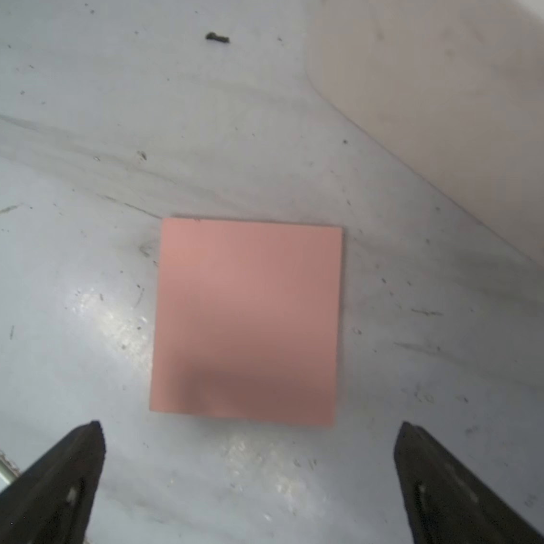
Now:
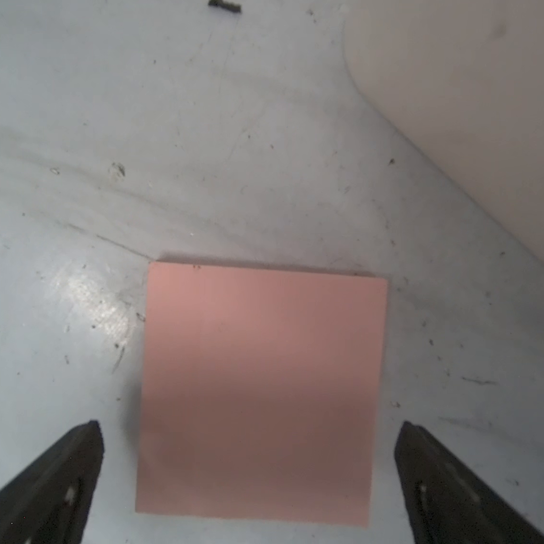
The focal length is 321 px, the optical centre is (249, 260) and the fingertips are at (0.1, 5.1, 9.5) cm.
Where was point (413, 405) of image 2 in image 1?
[371, 332]
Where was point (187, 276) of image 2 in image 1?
[191, 227]
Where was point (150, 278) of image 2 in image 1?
[163, 231]
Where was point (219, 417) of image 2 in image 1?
[214, 338]
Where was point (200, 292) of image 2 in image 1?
[200, 240]
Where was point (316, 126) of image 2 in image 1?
[286, 119]
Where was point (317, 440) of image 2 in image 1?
[292, 359]
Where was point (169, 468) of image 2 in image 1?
[176, 376]
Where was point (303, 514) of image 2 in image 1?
[281, 417]
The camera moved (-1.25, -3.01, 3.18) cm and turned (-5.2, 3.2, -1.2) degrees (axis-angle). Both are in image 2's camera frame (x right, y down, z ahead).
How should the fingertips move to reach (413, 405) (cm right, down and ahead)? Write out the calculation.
Match in image 1: (371, 332)
Lens distortion: small
With the camera's turn undone = (371, 332) rotated by (5.2, -3.2, 1.2) degrees = (348, 303)
Parallax in y = 303 - 405 = -102 px
Pixels from centre = 303 - 260 = 43 px
Depth = (focal length * move down - pixels from centre * move ahead) / parallax = (321 * (-3.01) - 43 * 3.18) / (-102) = (-966.21 - 136.74) / (-102) = -1102.95 / (-102) = 10.8 cm
Right of the camera: about 5.5 cm
Down from the camera: about 4.6 cm
Offset = (right, down, depth) - fingertips = (5.5, 4.6, 10.8) - (0.1, 5.1, 9.5) = (5.4, -0.5, 1.3) cm
Would the fingertips close on that exact spot? no
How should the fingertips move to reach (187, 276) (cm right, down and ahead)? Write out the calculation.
Match in image 1: (191, 227)
Lens distortion: small
With the camera's turn undone = (191, 227) rotated by (5.2, -3.2, 1.2) degrees = (172, 195)
Parallax in y = 195 - 276 = -81 px
Pixels from centre = 195 - 260 = -65 px
Depth = (focal length * move down - pixels from centre * move ahead) / parallax = (321 * (-3.01) - (-65) * 3.18) / (-81) = (-966.21 - (-206.7)) / (-81) = -759.51 / (-81) = 9.4 cm
Right of the camera = (x - centre x) * depth / focal length = (187 - 249) * 9.4 / 321 = -1.8 cm
Down from the camera = (y - centre y) * depth / focal length = (276 - 260) * 9.4 / 321 = 0.5 cm
Offset = (right, down, depth) - fingertips = (-1.8, 0.5, 9.4) - (0.1, 5.1, 9.5) = (-1.9, -4.6, -0.1) cm
Would the fingertips close on that exact spot? no
